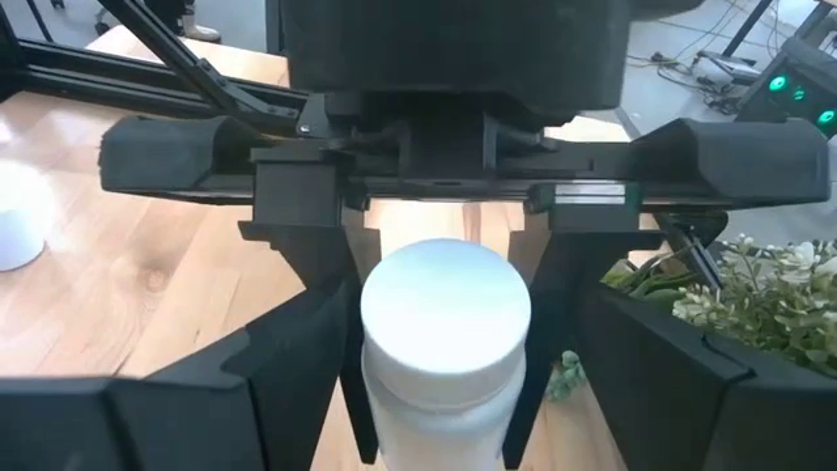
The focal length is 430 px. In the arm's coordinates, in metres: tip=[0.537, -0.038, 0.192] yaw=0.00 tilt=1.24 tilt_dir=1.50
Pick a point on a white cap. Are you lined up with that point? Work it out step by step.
White cap: pixel (446, 306)
Spot straight below the gripper: (459, 308)
Gap right in the picture ≈ -0.009 m
Gap up in the picture ≈ -0.017 m
Picture right, in the arm's axes = (cos(yaw), sin(yaw)) = (cos(0.00), sin(0.00)) = (1.000, 0.000)
Picture up, in the arm's axes = (-sin(yaw), cos(yaw)) = (0.000, 1.000)
Move = gap right × picture right + gap up × picture up = -0.009 × (1.000, 0.000) + (-0.017) × (0.000, 1.000) = (-0.009, -0.017) m
Target = tip + move = (0.537, -0.038) + (-0.009, -0.017) = (0.528, -0.055) m
Length of the move = √((-0.009)² + (-0.017)²) = 0.019 m
Lined up (within 0.02 m)? 0.019 < 0.02, so yes
